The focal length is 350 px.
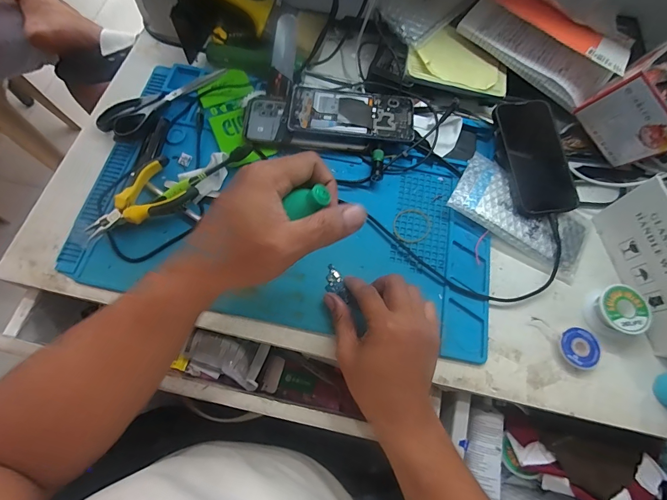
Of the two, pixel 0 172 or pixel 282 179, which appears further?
pixel 0 172

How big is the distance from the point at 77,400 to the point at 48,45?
85.0cm

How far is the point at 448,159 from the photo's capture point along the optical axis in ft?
1.503

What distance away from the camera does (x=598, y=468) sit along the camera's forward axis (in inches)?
15.17

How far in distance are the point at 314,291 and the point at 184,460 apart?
20.0cm

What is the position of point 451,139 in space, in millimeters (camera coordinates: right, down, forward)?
(155, -145, 464)

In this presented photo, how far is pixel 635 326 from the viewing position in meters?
0.369

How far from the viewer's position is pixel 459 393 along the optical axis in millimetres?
387

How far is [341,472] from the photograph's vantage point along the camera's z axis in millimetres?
482

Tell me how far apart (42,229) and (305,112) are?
333 mm

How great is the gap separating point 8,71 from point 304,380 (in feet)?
3.407

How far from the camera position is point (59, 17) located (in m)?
0.739

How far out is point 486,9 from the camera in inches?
18.80

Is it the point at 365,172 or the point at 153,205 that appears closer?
the point at 153,205

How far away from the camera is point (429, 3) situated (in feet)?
1.549

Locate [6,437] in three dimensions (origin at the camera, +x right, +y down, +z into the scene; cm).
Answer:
(-24.2, 13.9, 26.1)

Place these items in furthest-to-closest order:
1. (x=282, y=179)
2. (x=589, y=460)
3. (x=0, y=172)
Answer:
(x=0, y=172)
(x=589, y=460)
(x=282, y=179)

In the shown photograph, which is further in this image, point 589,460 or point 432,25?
point 432,25

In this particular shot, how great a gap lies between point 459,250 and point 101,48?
88.5cm

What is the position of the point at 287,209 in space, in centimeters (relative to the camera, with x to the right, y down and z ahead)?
(-3.5, -3.1, 26.6)

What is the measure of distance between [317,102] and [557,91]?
1.017 ft

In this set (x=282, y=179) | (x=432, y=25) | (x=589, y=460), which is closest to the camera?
(x=282, y=179)

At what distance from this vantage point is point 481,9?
0.476 meters
